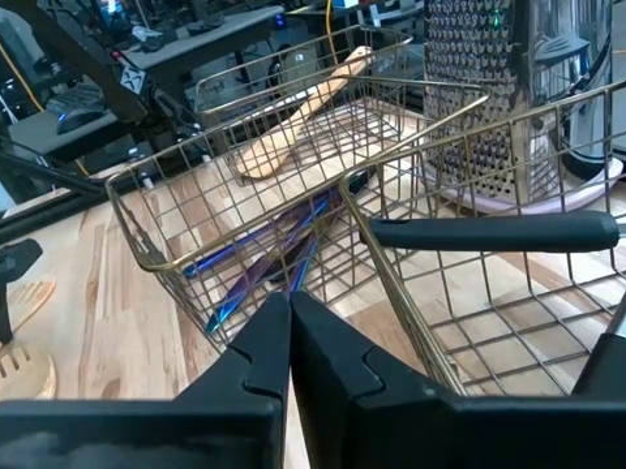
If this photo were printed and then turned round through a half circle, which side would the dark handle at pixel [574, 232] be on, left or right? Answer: left
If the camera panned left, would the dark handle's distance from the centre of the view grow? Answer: yes
